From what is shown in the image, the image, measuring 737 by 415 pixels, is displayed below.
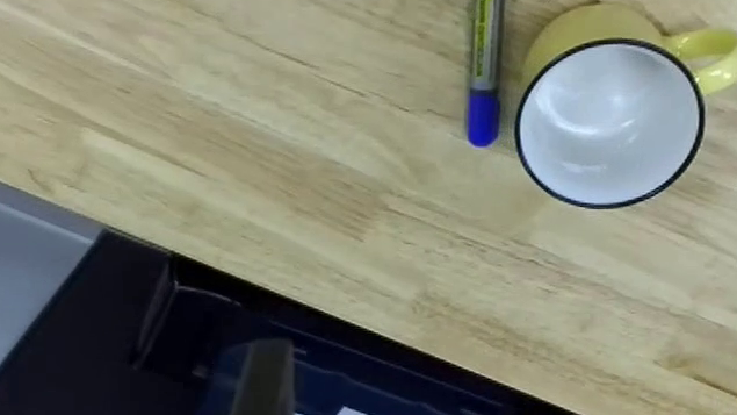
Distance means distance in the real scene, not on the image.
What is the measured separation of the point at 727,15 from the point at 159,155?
14.52 inches

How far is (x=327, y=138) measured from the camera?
22.41 inches

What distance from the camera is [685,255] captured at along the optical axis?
1.899 ft

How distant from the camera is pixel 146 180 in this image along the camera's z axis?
602 mm

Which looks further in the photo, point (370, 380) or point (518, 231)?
point (370, 380)

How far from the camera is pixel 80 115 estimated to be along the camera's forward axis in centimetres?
58.3

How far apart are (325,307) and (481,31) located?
0.791 ft

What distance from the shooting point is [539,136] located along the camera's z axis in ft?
1.58

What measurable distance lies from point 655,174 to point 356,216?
21.1 centimetres

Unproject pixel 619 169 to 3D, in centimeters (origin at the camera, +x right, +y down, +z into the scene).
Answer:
(13.9, -2.1, 47.4)

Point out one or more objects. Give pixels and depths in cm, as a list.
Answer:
- mug (609, 126): 49.6 cm
- marker (485, 27): 50.3 cm

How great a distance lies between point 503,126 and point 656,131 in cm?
10.6

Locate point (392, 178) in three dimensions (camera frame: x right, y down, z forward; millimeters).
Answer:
(16, -19, 578)

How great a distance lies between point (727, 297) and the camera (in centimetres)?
59.0

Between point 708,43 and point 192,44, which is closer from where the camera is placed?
point 708,43

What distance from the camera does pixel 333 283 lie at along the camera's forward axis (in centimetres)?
62.5

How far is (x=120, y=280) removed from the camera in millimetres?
1323

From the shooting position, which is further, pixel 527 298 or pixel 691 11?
pixel 527 298
